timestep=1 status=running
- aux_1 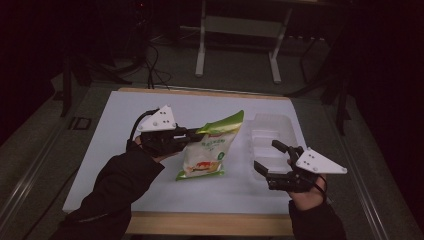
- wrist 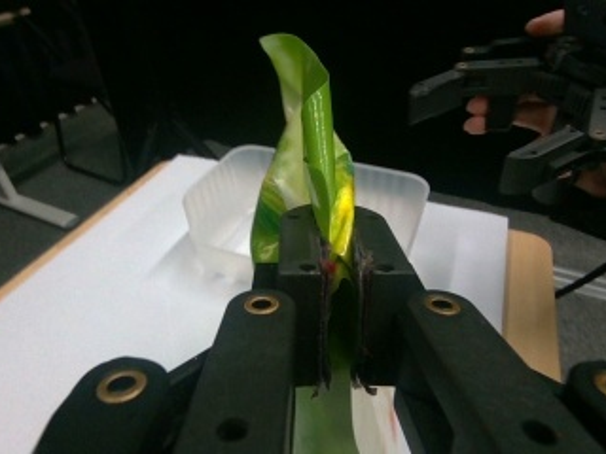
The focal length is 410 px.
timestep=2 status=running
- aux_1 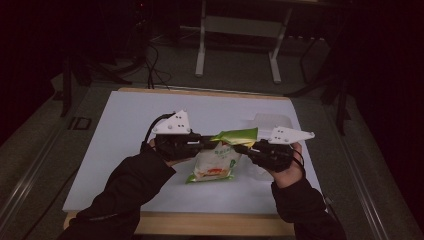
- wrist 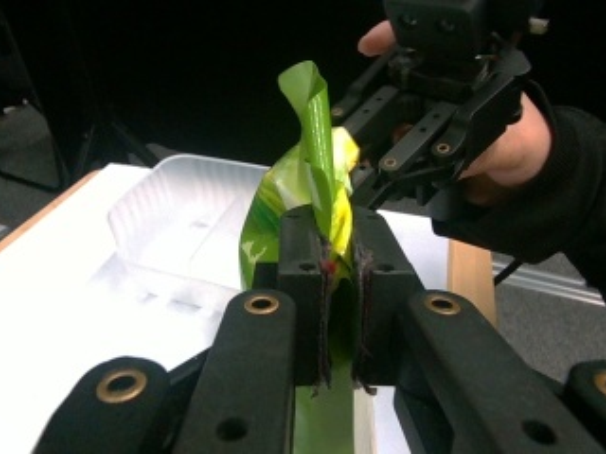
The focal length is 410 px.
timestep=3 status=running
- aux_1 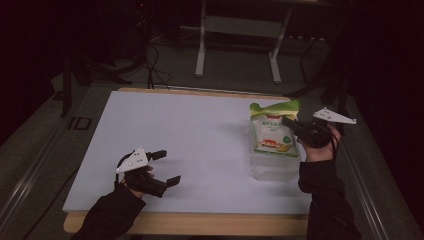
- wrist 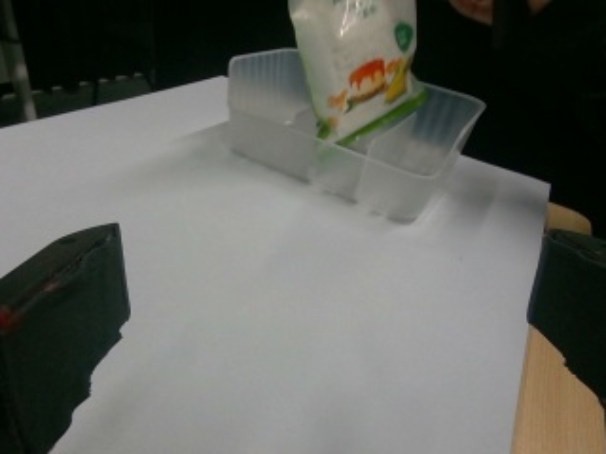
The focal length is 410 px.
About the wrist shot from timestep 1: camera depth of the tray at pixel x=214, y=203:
1.6 feet
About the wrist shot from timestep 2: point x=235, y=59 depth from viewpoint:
3.4 feet
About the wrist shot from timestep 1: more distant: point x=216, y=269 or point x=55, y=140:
point x=55, y=140
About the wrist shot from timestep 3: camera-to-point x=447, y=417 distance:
0.7 feet
